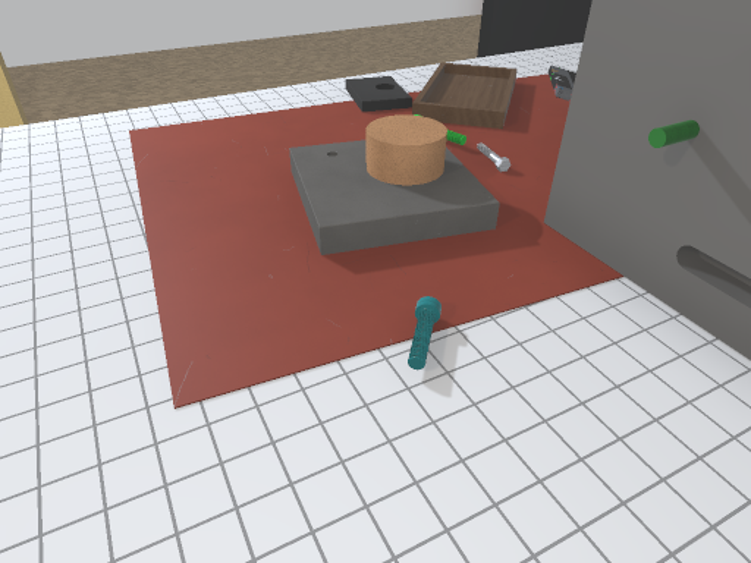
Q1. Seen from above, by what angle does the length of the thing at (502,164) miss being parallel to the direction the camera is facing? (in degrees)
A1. 19

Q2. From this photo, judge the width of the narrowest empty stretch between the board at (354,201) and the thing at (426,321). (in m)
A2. 0.064

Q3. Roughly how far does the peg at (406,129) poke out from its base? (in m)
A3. 0.027

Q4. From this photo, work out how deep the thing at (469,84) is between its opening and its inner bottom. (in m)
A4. 0.009

